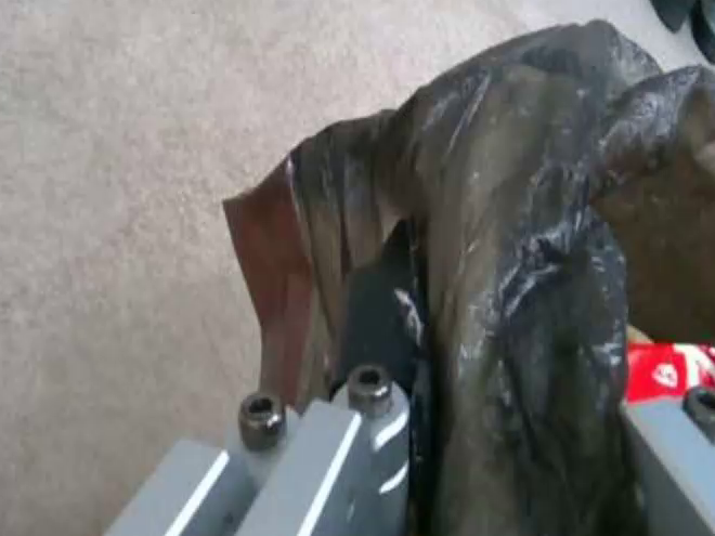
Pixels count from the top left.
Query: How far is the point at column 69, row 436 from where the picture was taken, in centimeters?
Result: 28.8 cm
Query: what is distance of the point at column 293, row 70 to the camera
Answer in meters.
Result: 0.482 m
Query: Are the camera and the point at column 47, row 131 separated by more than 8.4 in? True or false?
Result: true
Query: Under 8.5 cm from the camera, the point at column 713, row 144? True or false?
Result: false
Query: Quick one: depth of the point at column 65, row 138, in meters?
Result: 0.351 m
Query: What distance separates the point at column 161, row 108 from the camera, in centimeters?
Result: 39.5 cm
